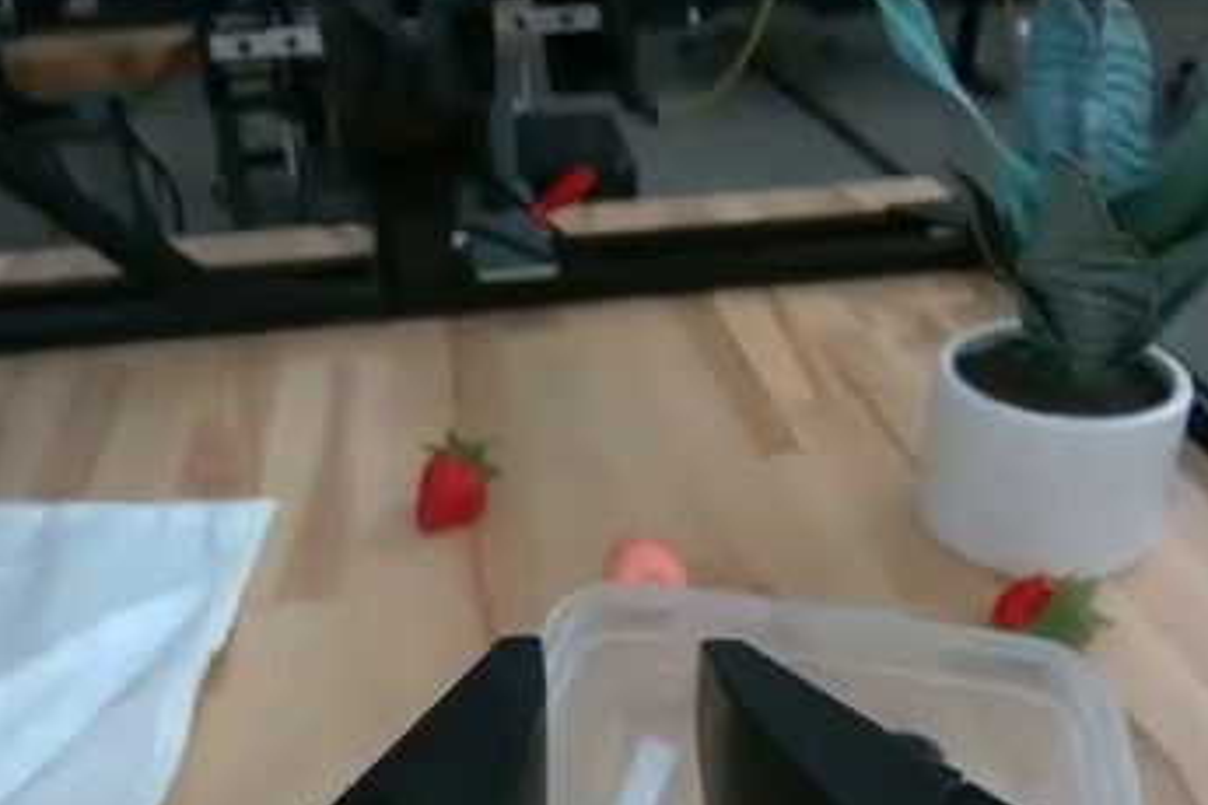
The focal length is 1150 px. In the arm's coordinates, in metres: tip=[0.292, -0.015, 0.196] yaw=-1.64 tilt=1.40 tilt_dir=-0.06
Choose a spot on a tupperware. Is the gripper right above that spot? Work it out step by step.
Tupperware: at (1017, 733)
Going straight down, the gripper lands: below the image
Gap right in the image ≈ 0.129 m
Gap up in the image ≈ 0.183 m
Image right, in the arm's axes = (cos(yaw), sin(yaw)) = (cos(-1.64), sin(-1.64)) = (-0.069, -0.998)
Image up, in the arm's axes = (-sin(yaw), cos(yaw)) = (0.998, -0.069)
Move = gap right × image right + gap up × image up = 0.129 × (-0.069, -0.998) + 0.183 × (0.998, -0.069) = (0.174, -0.141) m
Goal = tip + move = (0.292, -0.015) + (0.174, -0.141) = (0.466, -0.156) m
Length of the move = √(0.174² + (-0.141)²) = 0.224 m
Lined up (within 0.02 m)? 0.224 ≥ 0.02, so no
